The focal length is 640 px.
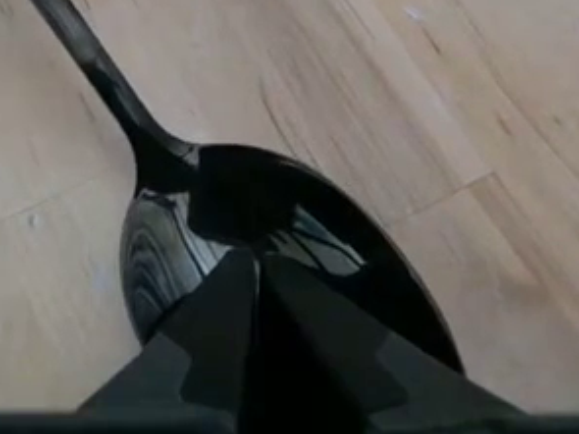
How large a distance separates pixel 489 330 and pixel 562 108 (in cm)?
4.6

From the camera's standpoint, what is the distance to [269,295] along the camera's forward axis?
0.091 meters

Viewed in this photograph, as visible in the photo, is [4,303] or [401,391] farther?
[4,303]

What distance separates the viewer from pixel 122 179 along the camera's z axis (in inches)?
4.42

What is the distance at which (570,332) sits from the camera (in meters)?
0.116

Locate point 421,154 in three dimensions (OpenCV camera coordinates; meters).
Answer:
(0.024, -0.012, 0.121)

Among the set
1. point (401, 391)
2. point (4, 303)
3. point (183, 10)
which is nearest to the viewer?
point (401, 391)

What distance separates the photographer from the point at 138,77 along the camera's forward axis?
0.119 meters

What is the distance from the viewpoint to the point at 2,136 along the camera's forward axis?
0.112 meters

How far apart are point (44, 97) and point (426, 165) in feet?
0.238

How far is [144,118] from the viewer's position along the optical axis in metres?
0.115

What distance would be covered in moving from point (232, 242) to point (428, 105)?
1.84 inches

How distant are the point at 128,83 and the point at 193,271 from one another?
1.53 inches

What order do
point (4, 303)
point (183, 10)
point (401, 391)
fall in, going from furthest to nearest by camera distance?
point (183, 10), point (4, 303), point (401, 391)

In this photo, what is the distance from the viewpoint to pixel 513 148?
0.124 meters

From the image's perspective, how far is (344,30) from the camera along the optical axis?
0.417 ft

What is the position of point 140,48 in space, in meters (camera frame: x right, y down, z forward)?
(-0.029, -0.033, 0.120)

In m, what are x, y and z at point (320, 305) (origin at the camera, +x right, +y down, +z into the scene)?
(0.004, 0.011, 0.085)

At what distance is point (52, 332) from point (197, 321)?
0.126ft

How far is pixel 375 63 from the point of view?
126 mm

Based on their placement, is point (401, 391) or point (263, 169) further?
point (263, 169)

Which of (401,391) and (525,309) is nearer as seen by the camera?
(401,391)

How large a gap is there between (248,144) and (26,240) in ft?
0.142
